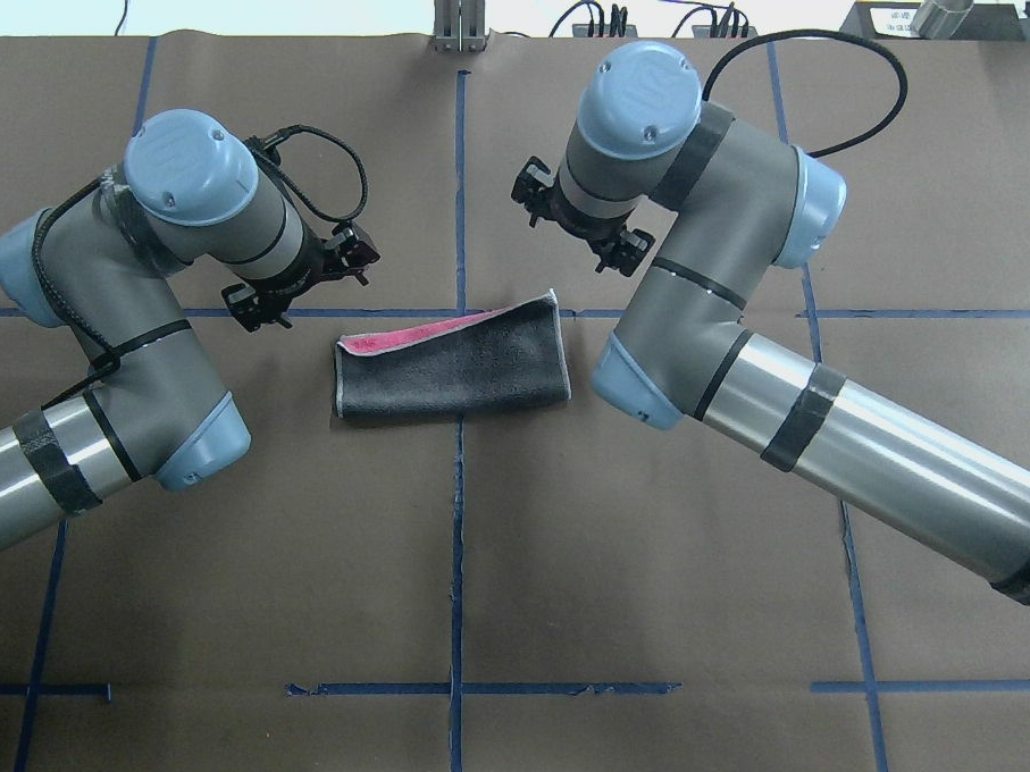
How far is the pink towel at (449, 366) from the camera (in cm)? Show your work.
Edge pixels: (443, 318), (455, 414)
Real size ~ 10.8 cm
Apparent size = sqrt((455 - 443)**2 + (414 - 318)**2) = 97 px
Focal length ~ 790 px
Depth = focal length * real size / apparent size = 790 * 10.8 / 97 = 88.0 cm
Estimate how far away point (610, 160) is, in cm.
57.3
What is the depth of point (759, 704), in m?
0.753
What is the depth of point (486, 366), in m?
0.865
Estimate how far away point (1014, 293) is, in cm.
90.8
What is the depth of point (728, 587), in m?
0.792
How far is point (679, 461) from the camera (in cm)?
83.6
